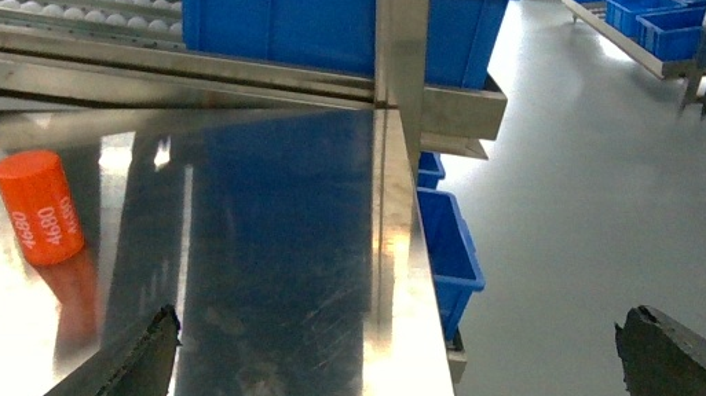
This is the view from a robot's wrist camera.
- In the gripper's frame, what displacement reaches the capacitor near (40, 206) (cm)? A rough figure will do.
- Move 25 cm left, 15 cm down and 28 cm forward.
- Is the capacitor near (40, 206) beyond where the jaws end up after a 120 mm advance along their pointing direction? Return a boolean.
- true
